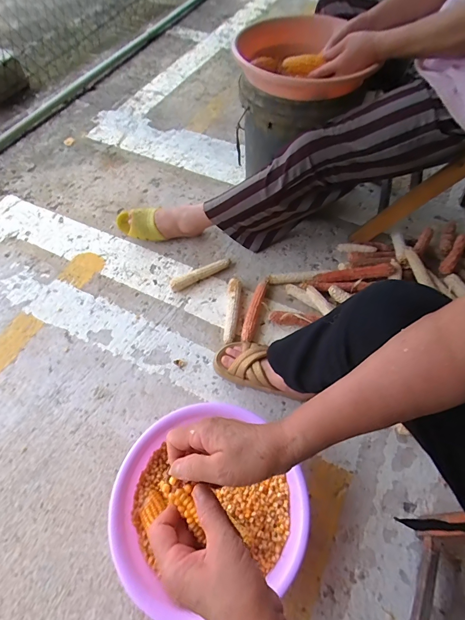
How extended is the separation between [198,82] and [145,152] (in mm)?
646

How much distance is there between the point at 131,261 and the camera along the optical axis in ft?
3.300

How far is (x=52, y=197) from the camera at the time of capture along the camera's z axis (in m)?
1.167

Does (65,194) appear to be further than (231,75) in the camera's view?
No

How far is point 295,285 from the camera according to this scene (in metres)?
0.931

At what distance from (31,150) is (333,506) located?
1.598 m

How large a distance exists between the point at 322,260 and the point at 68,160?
103.4cm

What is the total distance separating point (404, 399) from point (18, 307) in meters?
0.981

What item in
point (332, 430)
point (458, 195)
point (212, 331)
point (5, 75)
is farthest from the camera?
point (5, 75)

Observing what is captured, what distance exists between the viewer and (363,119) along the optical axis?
724 mm

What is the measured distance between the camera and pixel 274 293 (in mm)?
945

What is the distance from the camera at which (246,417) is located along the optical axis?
0.664m

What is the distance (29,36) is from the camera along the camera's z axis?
5.162 feet

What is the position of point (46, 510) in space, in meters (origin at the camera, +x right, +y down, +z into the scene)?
(-0.371, 0.400, 0.667)

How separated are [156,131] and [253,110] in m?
0.723

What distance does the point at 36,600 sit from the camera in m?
0.595

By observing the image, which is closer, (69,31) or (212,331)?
(212,331)

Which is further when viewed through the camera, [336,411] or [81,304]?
[81,304]

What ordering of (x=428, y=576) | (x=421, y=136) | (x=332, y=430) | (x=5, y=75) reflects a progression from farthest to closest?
(x=5, y=75) → (x=421, y=136) → (x=428, y=576) → (x=332, y=430)

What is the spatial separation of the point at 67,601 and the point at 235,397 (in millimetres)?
472

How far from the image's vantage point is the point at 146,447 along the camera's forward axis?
24.44 inches

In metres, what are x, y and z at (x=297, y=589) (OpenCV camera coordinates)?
(0.116, 0.499, 0.597)

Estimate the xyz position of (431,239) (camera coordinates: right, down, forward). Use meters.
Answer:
(0.581, -0.204, 0.976)
